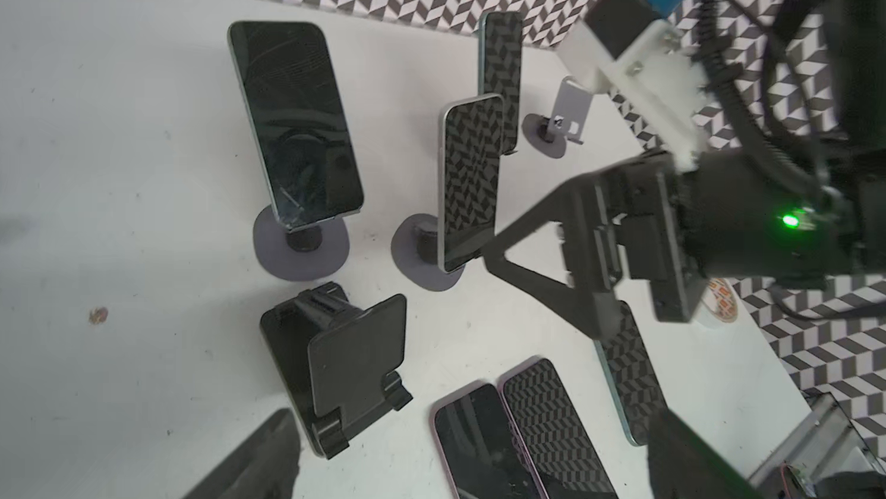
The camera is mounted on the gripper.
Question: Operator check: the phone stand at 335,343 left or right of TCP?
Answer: left

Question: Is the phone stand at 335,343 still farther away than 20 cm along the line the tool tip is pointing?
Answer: No

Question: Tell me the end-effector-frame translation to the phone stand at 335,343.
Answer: 7.4 cm left, 9.2 cm down, 11.7 cm forward

